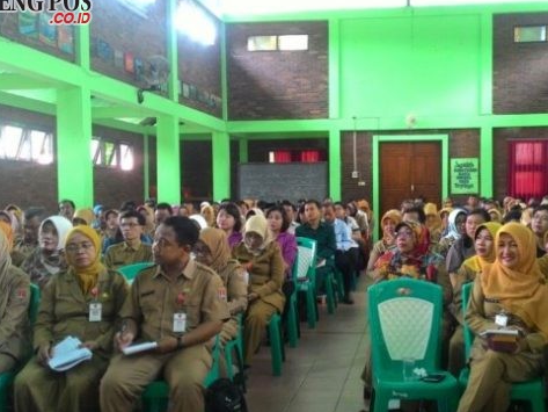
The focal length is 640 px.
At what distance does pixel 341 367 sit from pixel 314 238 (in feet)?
8.12

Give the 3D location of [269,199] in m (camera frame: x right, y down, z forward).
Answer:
(-0.10, -0.15, 14.03)

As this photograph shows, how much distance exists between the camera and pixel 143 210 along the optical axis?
7.42 m

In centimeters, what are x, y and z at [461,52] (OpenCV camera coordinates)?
(422, -344, 1434)

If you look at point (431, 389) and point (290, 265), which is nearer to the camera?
point (431, 389)

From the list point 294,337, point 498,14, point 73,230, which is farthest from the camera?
point 498,14

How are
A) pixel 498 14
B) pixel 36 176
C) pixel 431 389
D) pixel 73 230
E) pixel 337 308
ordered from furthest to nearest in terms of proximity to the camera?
1. pixel 498 14
2. pixel 36 176
3. pixel 337 308
4. pixel 73 230
5. pixel 431 389

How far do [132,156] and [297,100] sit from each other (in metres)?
4.25

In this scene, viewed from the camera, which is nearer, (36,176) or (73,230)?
(73,230)

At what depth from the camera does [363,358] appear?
16.5ft

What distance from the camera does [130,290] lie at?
331cm

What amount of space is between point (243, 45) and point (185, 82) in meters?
2.94

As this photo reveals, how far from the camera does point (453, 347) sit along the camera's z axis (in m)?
3.65

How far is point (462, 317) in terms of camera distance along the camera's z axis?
11.8 ft

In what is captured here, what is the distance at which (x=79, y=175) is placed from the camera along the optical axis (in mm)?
8753

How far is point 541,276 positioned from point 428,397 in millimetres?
900

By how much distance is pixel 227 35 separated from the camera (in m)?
15.3

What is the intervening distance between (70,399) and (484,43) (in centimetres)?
1323

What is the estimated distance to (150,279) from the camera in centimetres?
329

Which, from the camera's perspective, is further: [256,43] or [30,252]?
[256,43]

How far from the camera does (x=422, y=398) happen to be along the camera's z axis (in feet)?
9.83

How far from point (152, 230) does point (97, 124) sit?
7.72 m

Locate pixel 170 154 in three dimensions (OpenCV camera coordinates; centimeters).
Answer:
(-192, -95, 1213)
